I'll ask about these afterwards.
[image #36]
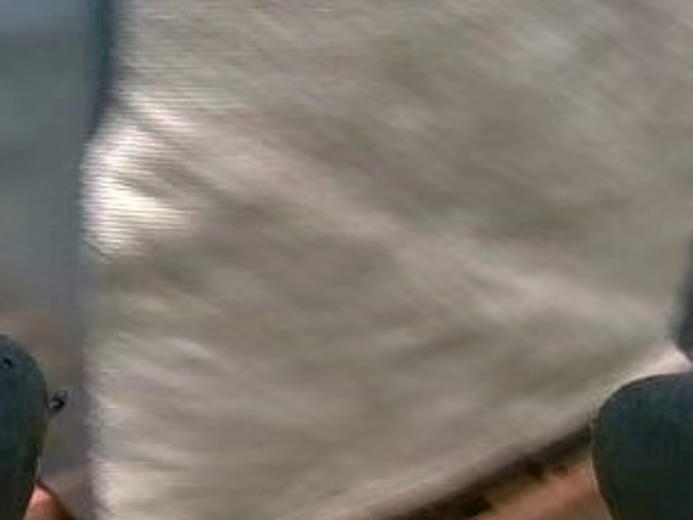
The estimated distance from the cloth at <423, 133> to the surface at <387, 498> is 5.3 inches.
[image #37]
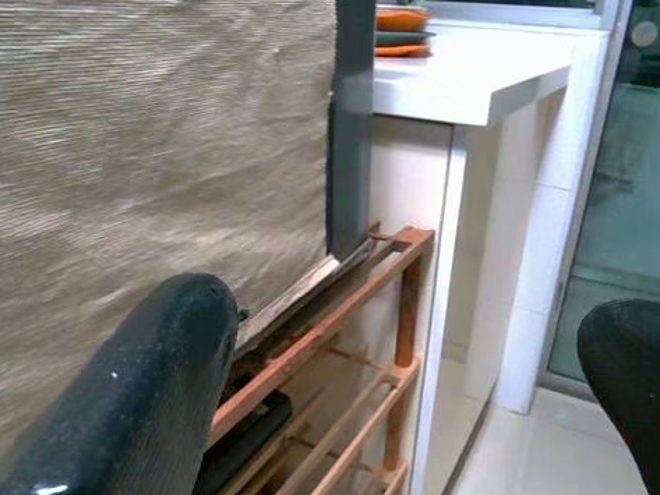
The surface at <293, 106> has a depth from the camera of 13.9 inches.
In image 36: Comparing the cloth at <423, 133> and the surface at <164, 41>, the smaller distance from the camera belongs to the surface at <164, 41>.
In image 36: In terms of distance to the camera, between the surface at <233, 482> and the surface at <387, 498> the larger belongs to the surface at <387, 498>.
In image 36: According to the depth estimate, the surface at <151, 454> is 10.4 inches from the camera.
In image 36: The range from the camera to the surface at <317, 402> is 11.3 inches.
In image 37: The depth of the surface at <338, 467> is 20.7 inches.
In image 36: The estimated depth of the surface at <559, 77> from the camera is 11.9 inches.
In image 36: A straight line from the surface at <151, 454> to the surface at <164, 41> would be 4.7 inches long.
